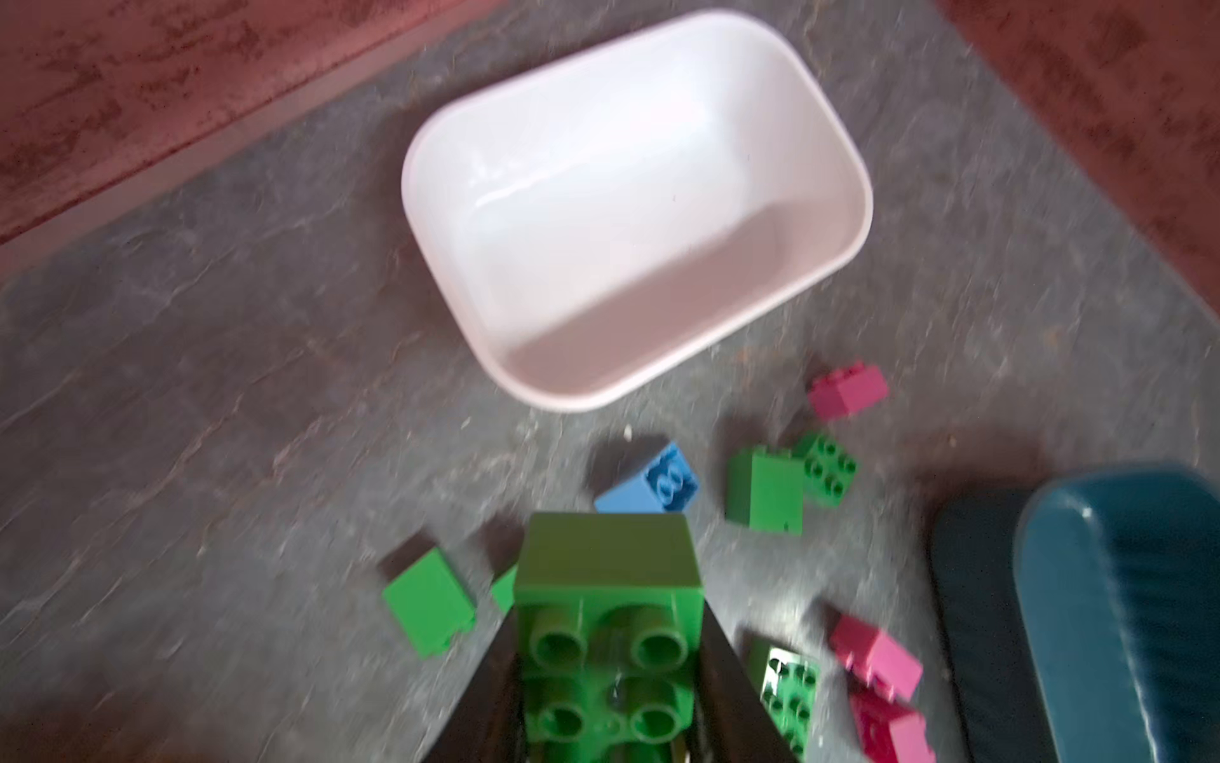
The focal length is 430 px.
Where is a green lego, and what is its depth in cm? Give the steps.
Position in the image: (426, 597)
Opposite edges: (407, 568), (451, 638)
Apparent size = sqrt((451 - 407)**2 + (638 - 568)**2) = 83 px
True size ~ 4.0 cm
Depth = focal length * true size / apparent size = 430 * 4.0 / 83 = 20.7 cm
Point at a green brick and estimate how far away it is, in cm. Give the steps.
Position in the image: (764, 501)
Opposite edges: (727, 487), (803, 492)
Apparent size = sqrt((803 - 727)**2 + (492 - 487)**2) = 76 px
True size ~ 4.3 cm
Depth = focal length * true size / apparent size = 430 * 4.3 / 76 = 24.3 cm
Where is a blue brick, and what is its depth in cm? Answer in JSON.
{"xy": [658, 491], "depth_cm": 23.5}
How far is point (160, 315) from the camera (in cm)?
24.1
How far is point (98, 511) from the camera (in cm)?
22.0
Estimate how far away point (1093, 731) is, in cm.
27.2
